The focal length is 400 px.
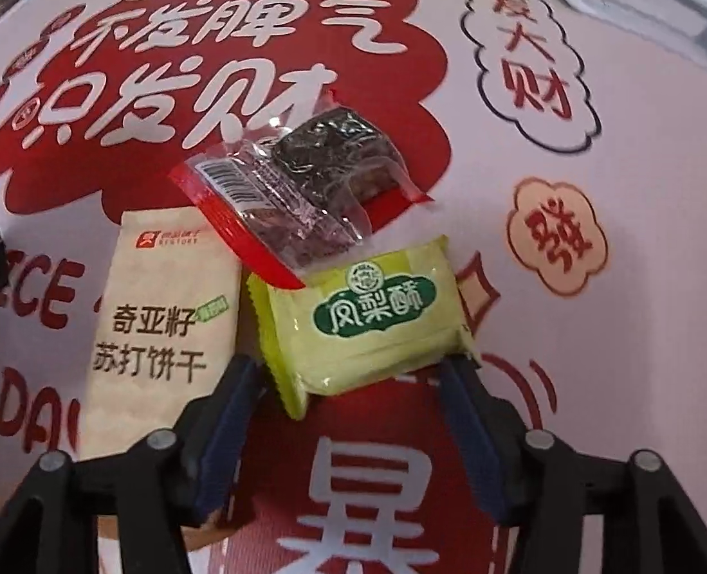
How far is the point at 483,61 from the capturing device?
0.649 feet

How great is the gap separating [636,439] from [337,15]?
290 millimetres

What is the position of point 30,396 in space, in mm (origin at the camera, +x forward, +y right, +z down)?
(120, -136, 49)

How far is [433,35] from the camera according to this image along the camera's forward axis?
209 mm

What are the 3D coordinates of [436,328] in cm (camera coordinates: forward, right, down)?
(11.6, 2.5, 1.3)

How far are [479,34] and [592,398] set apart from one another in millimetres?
226

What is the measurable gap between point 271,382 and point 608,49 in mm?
324

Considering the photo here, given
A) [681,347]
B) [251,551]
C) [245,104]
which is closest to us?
[251,551]

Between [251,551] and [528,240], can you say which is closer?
[251,551]

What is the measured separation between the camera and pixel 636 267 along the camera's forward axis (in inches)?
5.67

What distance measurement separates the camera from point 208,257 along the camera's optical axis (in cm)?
12.9

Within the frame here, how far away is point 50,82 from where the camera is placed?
0.681 ft

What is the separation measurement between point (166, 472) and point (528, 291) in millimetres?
132

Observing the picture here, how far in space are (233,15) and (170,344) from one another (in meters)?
0.241

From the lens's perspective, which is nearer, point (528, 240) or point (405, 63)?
point (528, 240)

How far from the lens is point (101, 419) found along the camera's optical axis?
10.8 cm

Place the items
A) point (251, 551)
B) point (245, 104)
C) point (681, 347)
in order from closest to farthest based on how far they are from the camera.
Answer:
point (251, 551)
point (681, 347)
point (245, 104)

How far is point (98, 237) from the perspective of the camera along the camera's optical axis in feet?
0.493

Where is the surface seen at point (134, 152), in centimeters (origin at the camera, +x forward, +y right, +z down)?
(17.0, -11.2, -6.7)

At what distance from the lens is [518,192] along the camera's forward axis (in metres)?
0.158

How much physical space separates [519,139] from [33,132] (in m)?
0.300

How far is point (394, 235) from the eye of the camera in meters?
0.150

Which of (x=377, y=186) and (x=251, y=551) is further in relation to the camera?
(x=377, y=186)
